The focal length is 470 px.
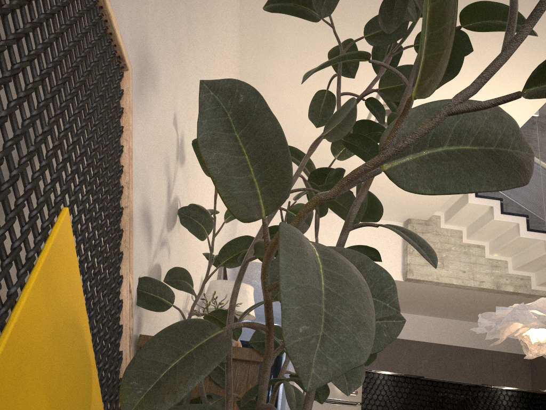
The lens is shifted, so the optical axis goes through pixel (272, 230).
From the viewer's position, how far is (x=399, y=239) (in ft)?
20.8

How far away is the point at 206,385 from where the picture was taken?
1551mm

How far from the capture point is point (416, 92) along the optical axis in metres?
0.45

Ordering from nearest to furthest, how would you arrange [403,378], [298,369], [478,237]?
[298,369] < [478,237] < [403,378]

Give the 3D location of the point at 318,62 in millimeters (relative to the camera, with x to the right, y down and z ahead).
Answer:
(356, -1318, 3690)

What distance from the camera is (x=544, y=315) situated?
10.5 ft

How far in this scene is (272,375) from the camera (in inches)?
402

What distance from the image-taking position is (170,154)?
1.73 metres

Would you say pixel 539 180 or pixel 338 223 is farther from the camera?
pixel 338 223

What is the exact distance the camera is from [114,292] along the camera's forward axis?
71cm

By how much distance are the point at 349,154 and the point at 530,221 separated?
5.76 metres

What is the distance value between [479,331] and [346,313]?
3741 millimetres

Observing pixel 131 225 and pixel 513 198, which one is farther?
pixel 513 198

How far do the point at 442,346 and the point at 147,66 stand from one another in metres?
7.18

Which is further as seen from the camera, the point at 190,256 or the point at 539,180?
the point at 539,180

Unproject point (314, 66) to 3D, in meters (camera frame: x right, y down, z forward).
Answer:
(0.33, -1.30, 3.74)

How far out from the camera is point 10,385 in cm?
36

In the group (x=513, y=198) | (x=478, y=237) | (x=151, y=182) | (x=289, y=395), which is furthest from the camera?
(x=478, y=237)

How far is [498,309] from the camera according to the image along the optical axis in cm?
334

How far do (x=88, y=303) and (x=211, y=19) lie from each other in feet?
6.46

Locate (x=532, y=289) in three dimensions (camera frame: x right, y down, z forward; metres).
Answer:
(3.31, 0.75, 6.02)

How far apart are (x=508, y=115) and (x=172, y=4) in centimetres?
123

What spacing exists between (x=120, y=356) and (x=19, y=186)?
0.99ft
